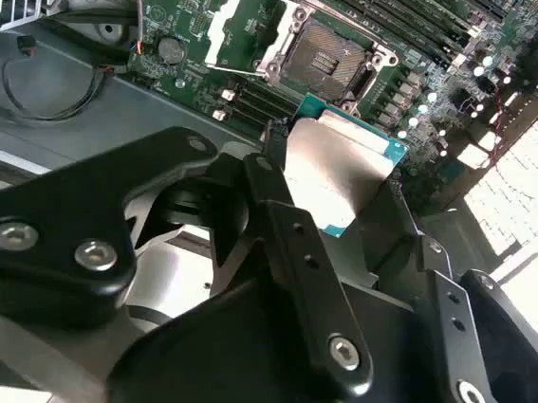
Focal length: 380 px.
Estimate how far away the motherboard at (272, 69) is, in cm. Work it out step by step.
Real size: about 32.2 cm
Edges: (130, 69), (516, 69)
Size in the image = 516 - 130 = 386 px
Distance from the camera = focal length * real size / size in the image = 380 * 32.2 / 386 = 31.7 cm
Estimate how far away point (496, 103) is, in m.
0.315
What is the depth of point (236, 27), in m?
0.294
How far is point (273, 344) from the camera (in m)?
0.066
